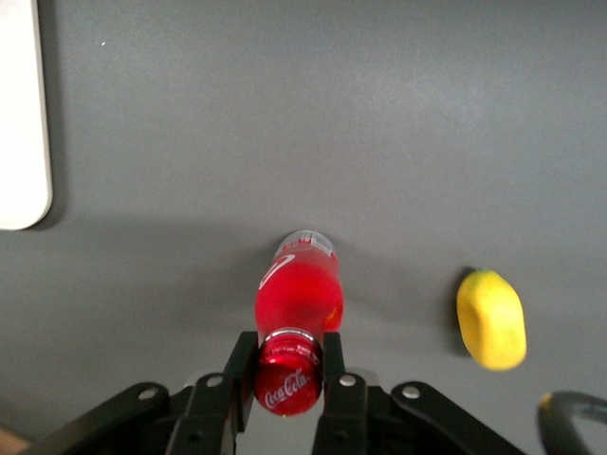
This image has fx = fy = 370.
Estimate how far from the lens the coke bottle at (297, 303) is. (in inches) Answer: 6.8
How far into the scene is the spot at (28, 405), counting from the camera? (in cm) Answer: 35.0
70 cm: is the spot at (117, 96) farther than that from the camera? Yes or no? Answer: no
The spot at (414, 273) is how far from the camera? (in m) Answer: 0.327
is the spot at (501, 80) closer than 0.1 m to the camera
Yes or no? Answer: no
